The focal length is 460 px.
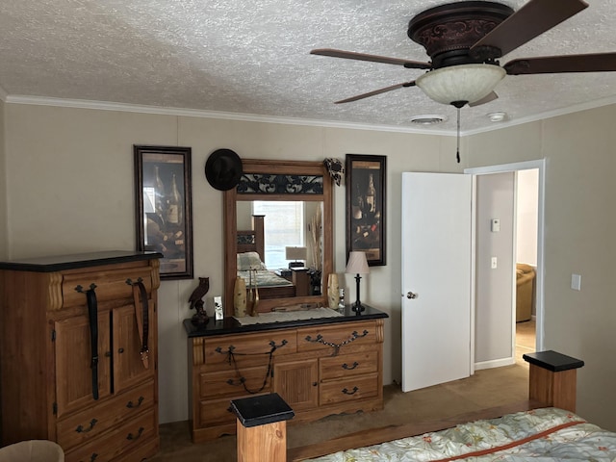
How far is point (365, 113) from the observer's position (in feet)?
11.9

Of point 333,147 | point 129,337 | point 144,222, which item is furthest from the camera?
point 333,147

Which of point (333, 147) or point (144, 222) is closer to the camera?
point (144, 222)

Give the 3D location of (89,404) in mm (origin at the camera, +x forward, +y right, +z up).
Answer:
(2621, -1261, -1000)

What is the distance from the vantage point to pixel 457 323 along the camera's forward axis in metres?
4.36

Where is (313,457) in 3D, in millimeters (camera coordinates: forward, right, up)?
(1809, 21, -901)

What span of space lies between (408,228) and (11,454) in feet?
10.6

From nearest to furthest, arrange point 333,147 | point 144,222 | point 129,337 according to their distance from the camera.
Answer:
point 129,337, point 144,222, point 333,147

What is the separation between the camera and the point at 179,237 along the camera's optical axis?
351 centimetres

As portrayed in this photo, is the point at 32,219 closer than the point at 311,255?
Yes

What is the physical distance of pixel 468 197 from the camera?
440 cm

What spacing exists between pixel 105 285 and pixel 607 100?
11.5ft

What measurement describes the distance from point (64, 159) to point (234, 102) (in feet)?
4.13

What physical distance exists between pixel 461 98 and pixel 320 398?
265cm

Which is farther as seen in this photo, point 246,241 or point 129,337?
point 246,241

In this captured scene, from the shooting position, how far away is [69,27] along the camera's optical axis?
1.92m

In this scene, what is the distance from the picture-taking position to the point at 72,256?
2865 millimetres

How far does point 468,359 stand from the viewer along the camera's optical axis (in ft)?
14.6

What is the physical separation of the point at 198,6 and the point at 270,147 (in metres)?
2.10

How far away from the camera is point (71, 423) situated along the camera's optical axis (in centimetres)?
251

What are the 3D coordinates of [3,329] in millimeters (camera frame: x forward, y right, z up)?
(2545, -1703, -552)

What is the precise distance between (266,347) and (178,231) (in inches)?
43.8

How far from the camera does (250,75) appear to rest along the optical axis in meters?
2.59
